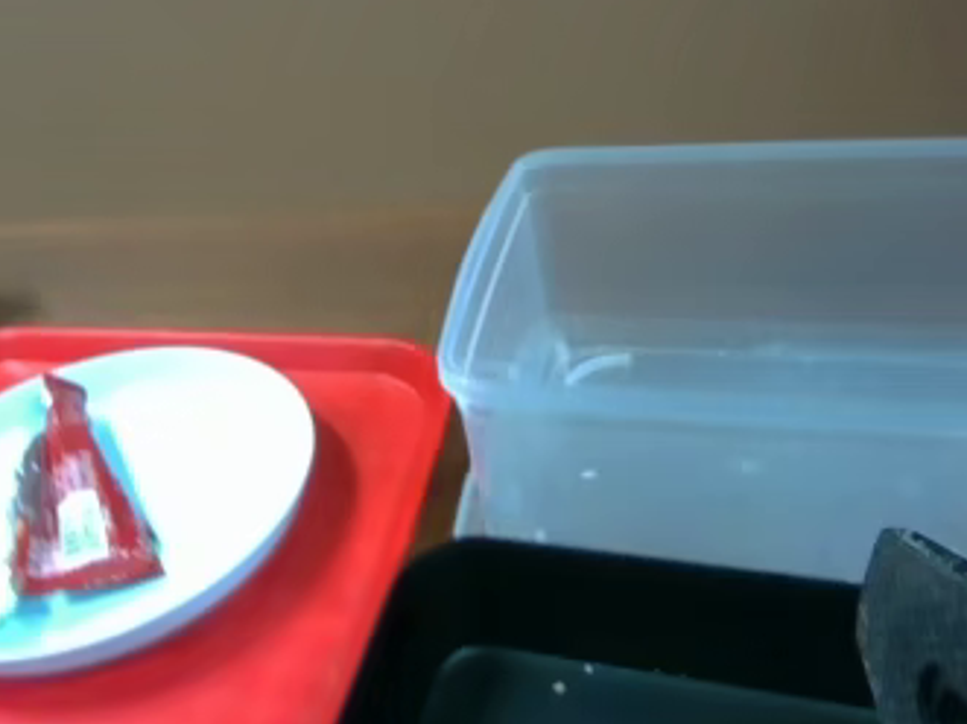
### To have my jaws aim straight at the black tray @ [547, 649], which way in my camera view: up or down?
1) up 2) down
2)

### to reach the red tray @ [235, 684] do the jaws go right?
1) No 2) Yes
1)

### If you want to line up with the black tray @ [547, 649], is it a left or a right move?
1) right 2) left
1)

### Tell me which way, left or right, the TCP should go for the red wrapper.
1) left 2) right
1)

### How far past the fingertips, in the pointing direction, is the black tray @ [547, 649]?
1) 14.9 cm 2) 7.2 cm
1)

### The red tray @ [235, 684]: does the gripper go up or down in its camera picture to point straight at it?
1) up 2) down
2)

